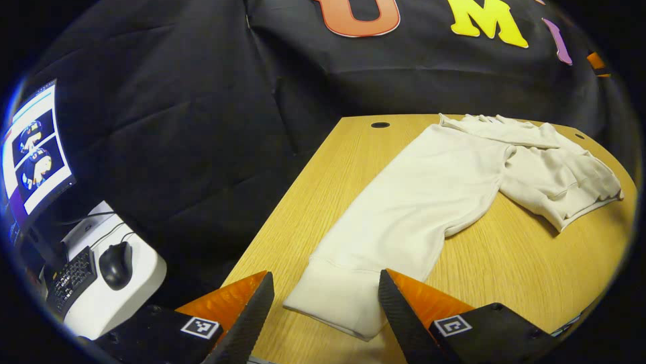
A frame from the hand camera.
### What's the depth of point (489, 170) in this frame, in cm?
23.5

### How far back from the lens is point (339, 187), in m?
0.301

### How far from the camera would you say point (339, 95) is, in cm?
69.6

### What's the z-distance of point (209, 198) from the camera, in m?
0.637

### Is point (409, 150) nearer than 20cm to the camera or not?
nope

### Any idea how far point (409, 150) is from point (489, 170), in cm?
14.3

